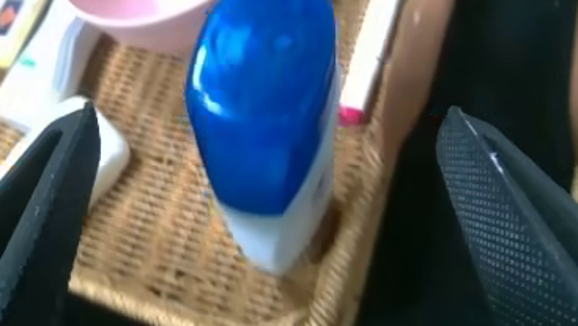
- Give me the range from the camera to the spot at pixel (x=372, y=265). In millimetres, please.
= 263
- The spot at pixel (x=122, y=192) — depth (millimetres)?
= 305
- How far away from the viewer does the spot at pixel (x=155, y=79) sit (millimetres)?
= 331
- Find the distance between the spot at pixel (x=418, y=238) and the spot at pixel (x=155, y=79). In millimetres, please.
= 190
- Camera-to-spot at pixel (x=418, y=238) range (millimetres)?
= 264
